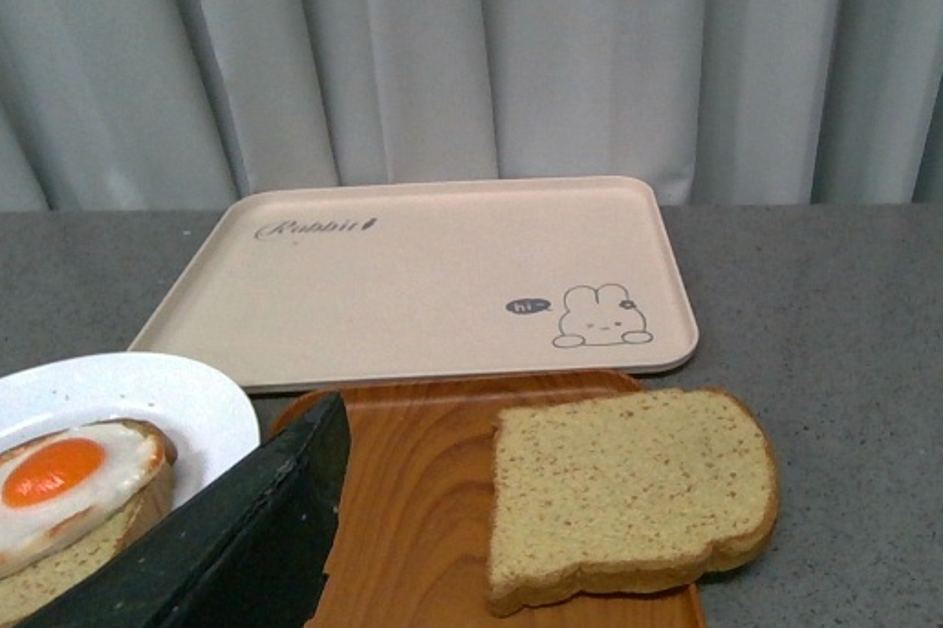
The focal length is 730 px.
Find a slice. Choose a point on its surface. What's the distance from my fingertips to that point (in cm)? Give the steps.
Where the fingertips would meet: pixel (631, 410), depth ≈ 10.0 cm
Slice: pixel (636, 493), depth ≈ 35.4 cm
Forward = object depth - fingertip depth = 35.4 - 10.0 = 25.4 cm
Right of the fingertips ≈ 2.2 cm
Down from the fingertips ≈ 9.8 cm
Distance = sqrt(forward^2 + right^2 + down^2) = sqrt(25.4^2 + 2.2^2 + 9.8^2) = 27.3 cm
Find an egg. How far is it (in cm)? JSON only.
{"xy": [54, 486], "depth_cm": 34.8}
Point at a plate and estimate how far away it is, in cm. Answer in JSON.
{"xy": [180, 394], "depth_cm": 42.8}
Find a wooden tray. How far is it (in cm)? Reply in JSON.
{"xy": [400, 612], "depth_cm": 33.2}
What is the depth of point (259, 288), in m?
0.561
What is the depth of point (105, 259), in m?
0.603
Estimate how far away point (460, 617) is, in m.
0.329
